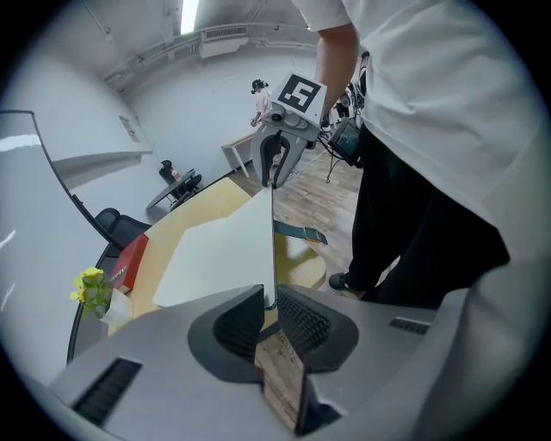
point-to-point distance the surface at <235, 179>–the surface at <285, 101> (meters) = 2.94
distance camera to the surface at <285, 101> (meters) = 0.16
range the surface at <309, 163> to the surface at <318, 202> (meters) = 1.14
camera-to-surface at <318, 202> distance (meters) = 1.39
